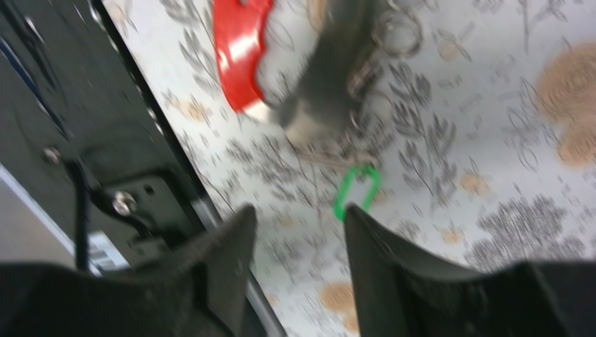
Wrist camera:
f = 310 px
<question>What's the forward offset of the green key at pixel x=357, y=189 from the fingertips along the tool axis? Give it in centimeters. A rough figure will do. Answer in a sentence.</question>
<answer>The remaining forward travel before the fingers are even with the green key at pixel x=357, y=189 is 4 centimeters.</answer>
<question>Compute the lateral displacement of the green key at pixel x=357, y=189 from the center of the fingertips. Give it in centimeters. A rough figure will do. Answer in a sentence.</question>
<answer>The arm's lateral step to align the jaws with the green key at pixel x=357, y=189 is 4 centimeters right.</answer>
